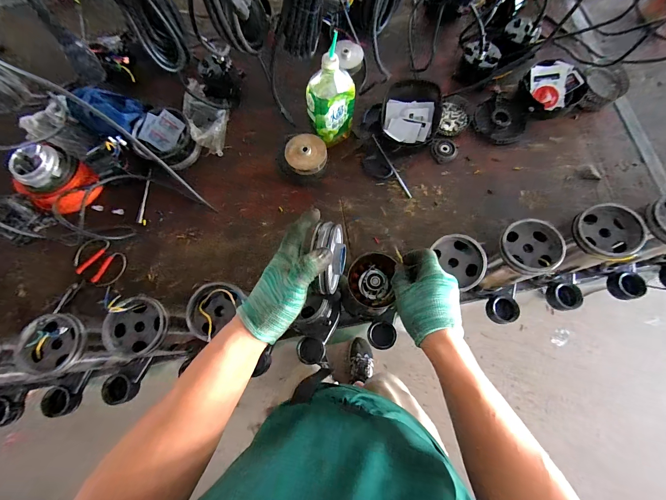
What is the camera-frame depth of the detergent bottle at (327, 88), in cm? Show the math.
Edges: (334, 31), (333, 145)
Real span parallel to the image plane ≈ 24.2 cm
Apparent span = √((334 - 333)² + (145 - 31)²) = 114 px
Focal length ≈ 290 px
Distance from the camera = focal length × real span / apparent span = 290 × 24.2 / 114 = 61.6 cm
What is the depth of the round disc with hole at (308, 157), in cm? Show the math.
Edges: (283, 154), (327, 154)
Real span parallel to the image plane ≈ 9.7 cm
Apparent span = 327 - 283 = 44 px
Distance from the camera = focal length × real span / apparent span = 290 × 9.7 / 44 = 63.9 cm
